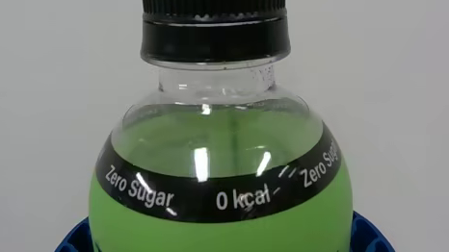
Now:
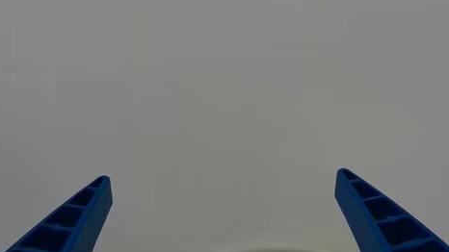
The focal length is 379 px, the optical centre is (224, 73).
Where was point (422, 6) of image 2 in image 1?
out of view
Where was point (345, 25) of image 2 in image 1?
out of view
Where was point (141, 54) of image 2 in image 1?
[131, 33]
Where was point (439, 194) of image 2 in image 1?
out of view
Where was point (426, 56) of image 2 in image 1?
out of view
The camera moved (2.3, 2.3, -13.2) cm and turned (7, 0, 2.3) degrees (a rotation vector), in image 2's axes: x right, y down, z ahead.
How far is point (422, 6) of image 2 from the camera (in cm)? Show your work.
In image 1: out of view, so can't triangulate
Depth by eye: about 31.3 cm
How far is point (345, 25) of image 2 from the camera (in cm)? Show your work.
In image 1: out of view, so can't triangulate
Depth by eye: about 32.0 cm
